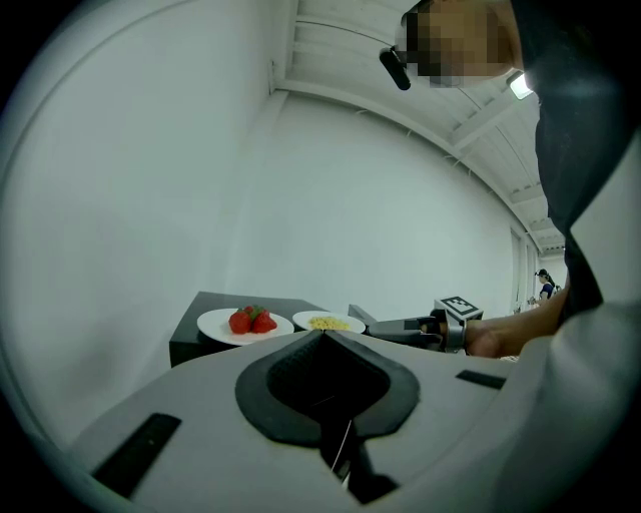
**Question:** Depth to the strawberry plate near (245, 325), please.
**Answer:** Roughly 18.7 centimeters from the viewpoint.

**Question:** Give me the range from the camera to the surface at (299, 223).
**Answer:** Approximately 95.0 centimeters.

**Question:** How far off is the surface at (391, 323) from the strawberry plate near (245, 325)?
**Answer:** That's roughly 21.7 centimeters.

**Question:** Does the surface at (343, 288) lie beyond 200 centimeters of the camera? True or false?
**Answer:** False.

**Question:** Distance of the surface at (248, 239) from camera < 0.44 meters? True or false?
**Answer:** False.

